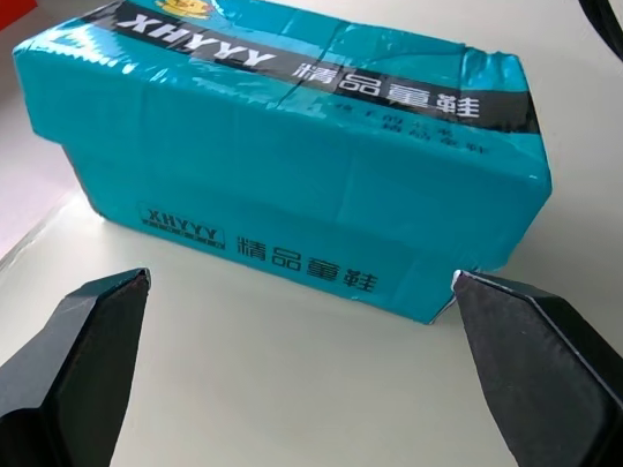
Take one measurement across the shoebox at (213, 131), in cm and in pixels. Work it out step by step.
Physical size ~ 23.4 cm
Edges: (22, 88), (541, 205)
Size in the image = sqrt((541 - 22)**2 + (205 - 88)**2) = 532 px
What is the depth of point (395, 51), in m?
0.229
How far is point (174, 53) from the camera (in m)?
0.206
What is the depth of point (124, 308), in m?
0.086
